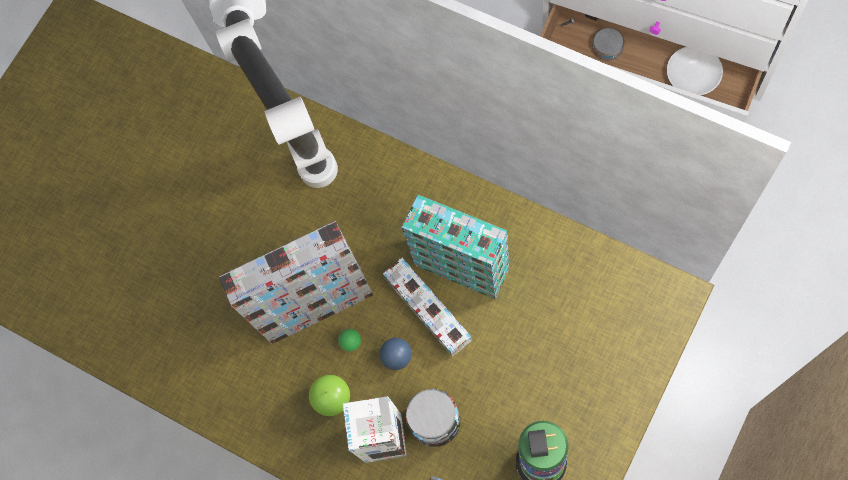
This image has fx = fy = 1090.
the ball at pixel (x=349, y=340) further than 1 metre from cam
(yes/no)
Yes
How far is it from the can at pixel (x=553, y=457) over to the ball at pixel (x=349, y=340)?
0.46 metres
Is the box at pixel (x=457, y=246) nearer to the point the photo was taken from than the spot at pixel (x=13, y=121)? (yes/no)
Yes
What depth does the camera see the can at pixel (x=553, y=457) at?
1.61 metres
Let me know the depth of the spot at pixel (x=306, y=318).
1.92 metres
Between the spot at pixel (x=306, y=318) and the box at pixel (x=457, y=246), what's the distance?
0.33 metres
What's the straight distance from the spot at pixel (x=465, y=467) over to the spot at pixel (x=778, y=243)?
1.28 metres
